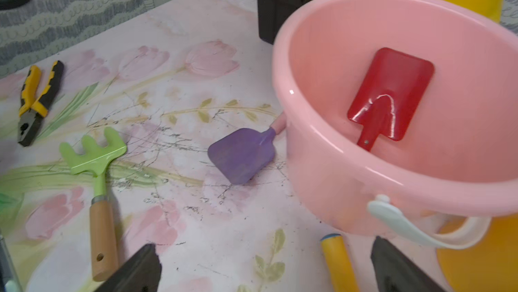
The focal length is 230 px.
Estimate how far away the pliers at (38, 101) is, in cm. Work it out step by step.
Actual size ≈ 4.9 cm
Edges: (20, 95), (49, 106)
Apparent size = sqrt((49 - 20)^2 + (106 - 95)^2) = 31 px
Distance from the camera = focal length * actual size / apparent size = 230 * 4.9 / 31 = 36.4 cm
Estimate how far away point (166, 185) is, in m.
0.313
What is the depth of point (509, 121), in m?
0.188
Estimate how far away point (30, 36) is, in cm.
47.3
